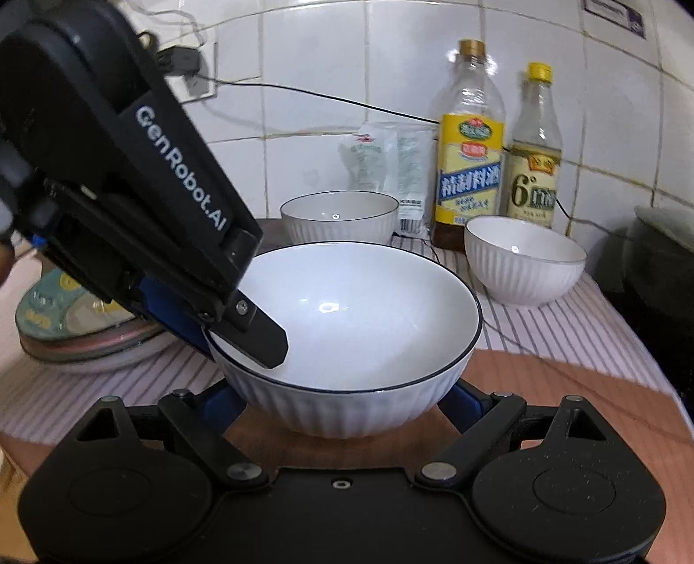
Can you tell how far the teal egg plate is from the camera?
About 0.201m.
